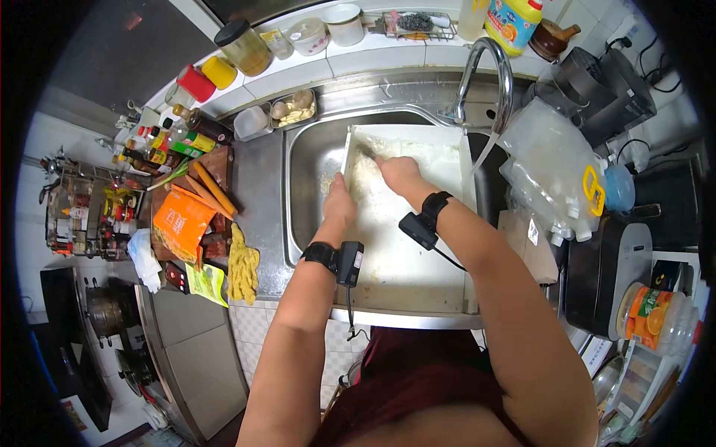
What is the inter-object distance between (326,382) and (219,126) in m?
0.735

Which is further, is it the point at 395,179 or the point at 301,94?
the point at 301,94

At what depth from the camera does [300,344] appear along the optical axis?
0.830ft

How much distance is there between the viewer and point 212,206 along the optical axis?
22.09 inches

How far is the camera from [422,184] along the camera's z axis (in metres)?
0.433

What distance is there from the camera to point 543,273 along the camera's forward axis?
45.9 centimetres

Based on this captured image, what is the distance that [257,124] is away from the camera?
55.0cm

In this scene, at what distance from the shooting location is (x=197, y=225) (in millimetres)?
544

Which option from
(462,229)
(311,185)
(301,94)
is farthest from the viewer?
(311,185)

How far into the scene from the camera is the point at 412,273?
49.6cm

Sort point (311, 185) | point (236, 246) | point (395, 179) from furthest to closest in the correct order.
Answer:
point (311, 185) → point (236, 246) → point (395, 179)

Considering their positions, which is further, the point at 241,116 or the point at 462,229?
the point at 241,116

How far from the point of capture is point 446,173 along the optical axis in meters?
0.554

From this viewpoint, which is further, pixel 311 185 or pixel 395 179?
pixel 311 185

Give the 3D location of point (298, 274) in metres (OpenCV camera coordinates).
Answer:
(-0.102, 0.068, 0.333)

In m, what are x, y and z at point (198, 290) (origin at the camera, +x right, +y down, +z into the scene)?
(-0.569, 0.207, 0.608)

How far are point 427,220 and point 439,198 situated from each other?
0.043 meters

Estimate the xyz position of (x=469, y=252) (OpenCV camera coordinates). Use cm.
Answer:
(15.9, 3.5, 32.9)

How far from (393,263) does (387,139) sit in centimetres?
32.5

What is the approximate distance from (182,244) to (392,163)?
648 millimetres

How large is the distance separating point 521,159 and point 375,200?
353mm

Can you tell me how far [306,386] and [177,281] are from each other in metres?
0.760

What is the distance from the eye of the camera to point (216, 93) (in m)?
0.500
